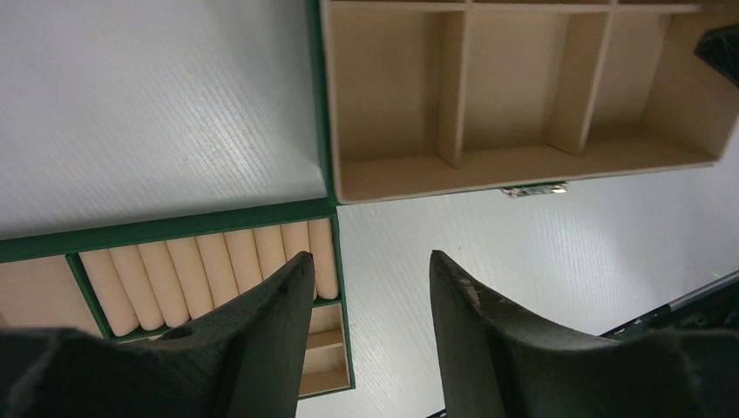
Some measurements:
[INFO] depth at the point at <156, 270>: 22 cm.
[INFO] viewer distance to the point at <301, 231>: 23 cm.
[INFO] depth gap the point at <302, 360> vs the point at <472, 288>: 2 cm.
[INFO] sensor-to-point at <154, 75> distance: 19 cm.
[INFO] the point at <453, 143> camera distance: 22 cm.
